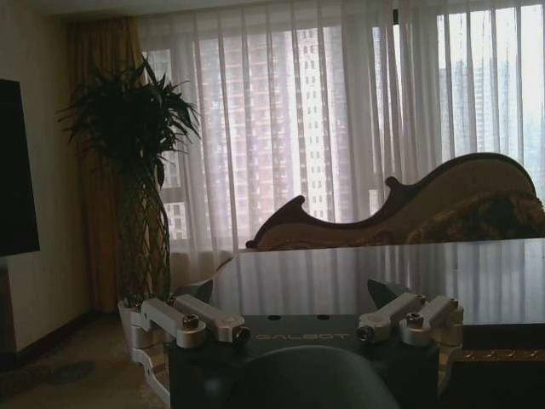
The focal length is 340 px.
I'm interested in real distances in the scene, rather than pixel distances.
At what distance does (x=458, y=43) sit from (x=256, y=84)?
1.546 meters

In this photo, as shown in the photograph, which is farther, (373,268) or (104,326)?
(104,326)

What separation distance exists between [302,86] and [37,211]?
2052mm

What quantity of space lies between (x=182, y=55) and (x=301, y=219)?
165.3 cm

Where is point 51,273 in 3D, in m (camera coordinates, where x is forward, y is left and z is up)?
(2.282, 1.524, -0.451)

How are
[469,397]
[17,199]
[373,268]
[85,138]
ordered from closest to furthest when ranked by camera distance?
[469,397] < [373,268] < [17,199] < [85,138]

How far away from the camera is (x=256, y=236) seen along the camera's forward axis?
2060mm

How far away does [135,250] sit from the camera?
191.0 centimetres

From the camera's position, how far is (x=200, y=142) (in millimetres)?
2651

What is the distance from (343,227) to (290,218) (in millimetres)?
318

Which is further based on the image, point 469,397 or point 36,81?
point 36,81

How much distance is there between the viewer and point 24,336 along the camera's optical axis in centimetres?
205.2

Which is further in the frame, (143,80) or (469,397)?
(143,80)

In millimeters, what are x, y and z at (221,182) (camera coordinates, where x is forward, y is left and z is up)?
(2657, 409, 202)

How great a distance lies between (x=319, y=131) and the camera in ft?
8.463

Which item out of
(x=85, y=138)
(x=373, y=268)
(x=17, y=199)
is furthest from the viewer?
(x=85, y=138)

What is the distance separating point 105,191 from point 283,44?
1.770 m

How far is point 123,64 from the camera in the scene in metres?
2.497

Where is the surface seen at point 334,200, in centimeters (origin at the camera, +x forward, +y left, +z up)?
(260.4, -47.1, 5.9)

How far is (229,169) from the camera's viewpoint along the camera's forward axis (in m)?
2.636

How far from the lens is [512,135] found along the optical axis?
2496 mm

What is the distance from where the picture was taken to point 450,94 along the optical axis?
251.5 cm

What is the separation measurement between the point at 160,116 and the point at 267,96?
97.0cm
